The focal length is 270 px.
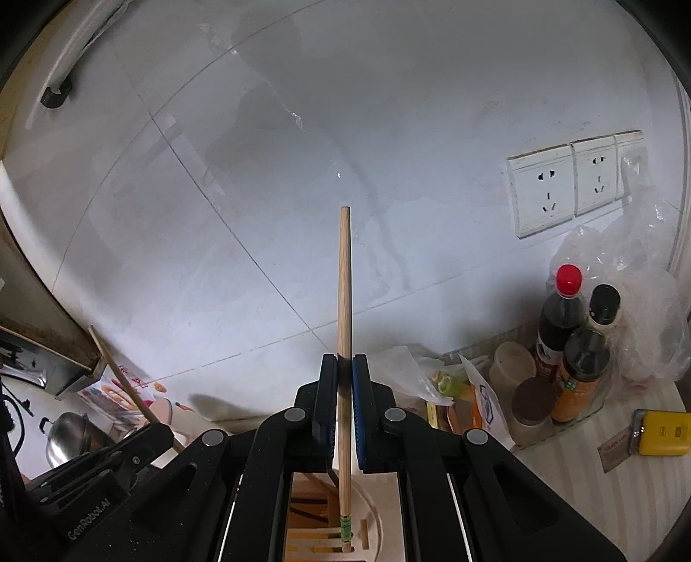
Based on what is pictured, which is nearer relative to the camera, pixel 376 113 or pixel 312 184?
pixel 376 113

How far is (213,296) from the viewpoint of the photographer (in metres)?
0.310

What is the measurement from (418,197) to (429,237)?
1.83 inches

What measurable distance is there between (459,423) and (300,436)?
0.289 m

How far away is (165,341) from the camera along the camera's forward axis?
37.3cm

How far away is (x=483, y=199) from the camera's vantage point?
0.230 m

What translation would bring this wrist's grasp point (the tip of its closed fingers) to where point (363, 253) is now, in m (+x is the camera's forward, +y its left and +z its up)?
(0.144, -0.019, 0.079)

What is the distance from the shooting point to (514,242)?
257 millimetres

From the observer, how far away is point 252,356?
38.3cm

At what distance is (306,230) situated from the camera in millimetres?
256

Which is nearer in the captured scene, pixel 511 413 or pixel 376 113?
pixel 376 113

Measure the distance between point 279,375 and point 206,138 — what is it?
357 mm

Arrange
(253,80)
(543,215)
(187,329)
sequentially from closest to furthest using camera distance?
(253,80) → (543,215) → (187,329)

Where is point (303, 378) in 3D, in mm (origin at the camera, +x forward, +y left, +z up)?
(416, 67, -137)

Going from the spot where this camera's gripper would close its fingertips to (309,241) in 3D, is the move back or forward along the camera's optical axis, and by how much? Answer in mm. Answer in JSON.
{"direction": "forward", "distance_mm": 135}

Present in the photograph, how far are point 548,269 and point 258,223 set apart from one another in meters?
0.364

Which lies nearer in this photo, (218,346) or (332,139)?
(332,139)

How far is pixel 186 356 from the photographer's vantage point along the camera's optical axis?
39.3 cm

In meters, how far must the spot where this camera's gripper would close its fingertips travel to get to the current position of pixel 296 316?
0.210

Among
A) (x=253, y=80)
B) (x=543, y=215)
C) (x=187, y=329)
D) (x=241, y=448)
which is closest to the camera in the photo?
(x=241, y=448)

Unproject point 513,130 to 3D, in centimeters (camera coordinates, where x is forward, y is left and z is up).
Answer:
(18.0, -16.2, 15.7)

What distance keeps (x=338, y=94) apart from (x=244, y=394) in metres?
0.499

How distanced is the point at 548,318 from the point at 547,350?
52mm

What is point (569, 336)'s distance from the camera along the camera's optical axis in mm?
234

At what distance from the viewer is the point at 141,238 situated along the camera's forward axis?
0.252 meters

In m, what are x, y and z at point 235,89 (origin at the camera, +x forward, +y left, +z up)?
(0.165, 0.094, 0.177)

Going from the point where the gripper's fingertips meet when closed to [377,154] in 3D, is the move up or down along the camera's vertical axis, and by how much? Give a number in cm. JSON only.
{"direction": "up", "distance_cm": 16.0}
